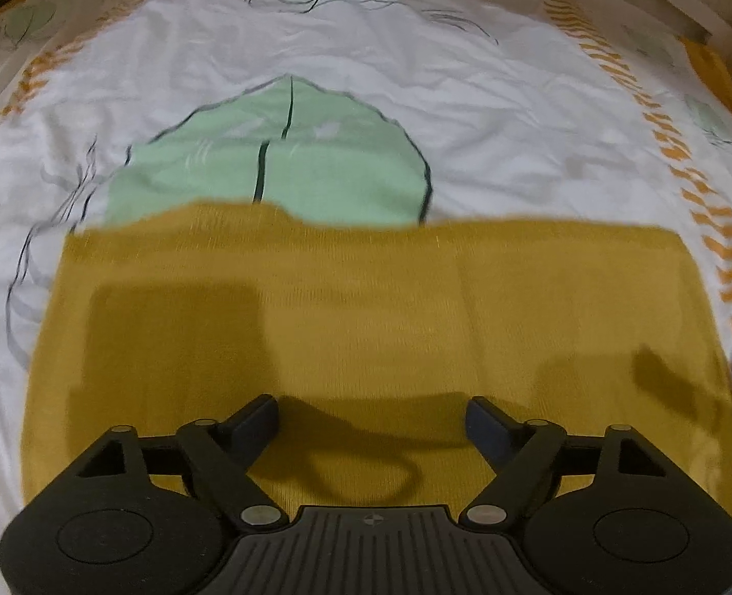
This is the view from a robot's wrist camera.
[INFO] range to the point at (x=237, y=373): 15 centimeters
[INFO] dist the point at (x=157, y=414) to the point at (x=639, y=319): 25 centimeters
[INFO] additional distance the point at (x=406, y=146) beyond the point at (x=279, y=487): 10 centimeters
